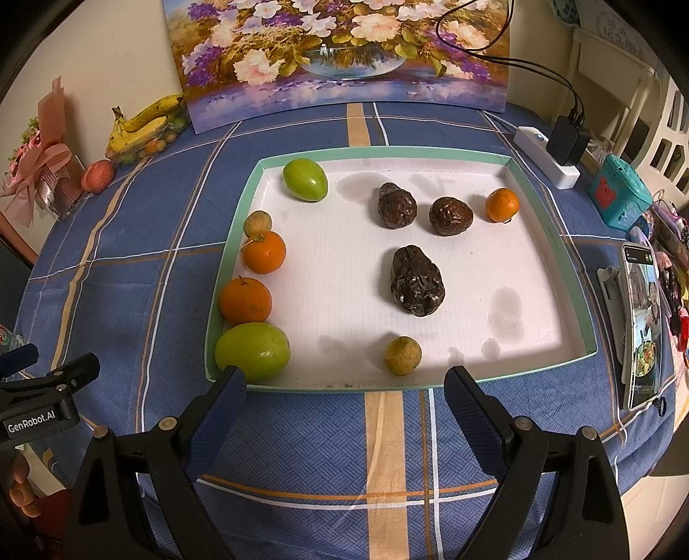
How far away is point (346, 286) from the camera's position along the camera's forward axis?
0.675ft

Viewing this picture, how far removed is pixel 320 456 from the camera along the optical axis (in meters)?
0.151

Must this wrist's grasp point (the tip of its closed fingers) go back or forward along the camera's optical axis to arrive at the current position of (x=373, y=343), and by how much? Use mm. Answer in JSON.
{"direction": "forward", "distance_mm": 55}

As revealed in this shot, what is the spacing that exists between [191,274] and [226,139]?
25.9 centimetres

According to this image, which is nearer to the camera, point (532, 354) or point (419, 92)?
point (532, 354)

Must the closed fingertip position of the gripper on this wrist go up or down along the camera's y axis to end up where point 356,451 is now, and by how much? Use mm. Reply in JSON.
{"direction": "down", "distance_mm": 66}

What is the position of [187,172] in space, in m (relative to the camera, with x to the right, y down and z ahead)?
(-0.232, -0.182, 0.314)

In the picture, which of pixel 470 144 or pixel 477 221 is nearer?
pixel 477 221

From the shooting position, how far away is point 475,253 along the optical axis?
209mm

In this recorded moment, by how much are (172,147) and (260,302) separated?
44.7 centimetres

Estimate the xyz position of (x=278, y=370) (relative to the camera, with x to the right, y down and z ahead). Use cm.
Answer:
(-4.1, 4.8, 16.1)

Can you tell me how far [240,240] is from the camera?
21.8cm

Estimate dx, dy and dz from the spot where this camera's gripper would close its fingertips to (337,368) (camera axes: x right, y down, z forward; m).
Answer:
(-0.005, 0.014, 0.049)

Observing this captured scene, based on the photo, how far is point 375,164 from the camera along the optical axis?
10.31 inches

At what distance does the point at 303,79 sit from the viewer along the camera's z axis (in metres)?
0.327

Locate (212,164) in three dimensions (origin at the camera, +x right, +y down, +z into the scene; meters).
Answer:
(-0.186, -0.185, 0.309)

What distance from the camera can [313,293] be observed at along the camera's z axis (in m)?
0.206

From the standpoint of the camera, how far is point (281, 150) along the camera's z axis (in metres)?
0.300

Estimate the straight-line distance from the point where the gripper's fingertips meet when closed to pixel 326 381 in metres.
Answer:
0.053

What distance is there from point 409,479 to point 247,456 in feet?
0.365

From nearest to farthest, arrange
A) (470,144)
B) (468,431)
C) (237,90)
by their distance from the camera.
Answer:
(468,431)
(470,144)
(237,90)

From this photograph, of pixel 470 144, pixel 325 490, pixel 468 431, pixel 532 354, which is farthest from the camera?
pixel 470 144

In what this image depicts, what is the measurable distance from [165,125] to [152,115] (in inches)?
1.88

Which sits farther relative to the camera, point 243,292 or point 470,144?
point 470,144

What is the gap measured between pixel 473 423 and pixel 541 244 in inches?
8.60

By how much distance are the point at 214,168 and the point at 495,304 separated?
0.369m

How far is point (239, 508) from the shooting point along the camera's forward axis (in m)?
0.130
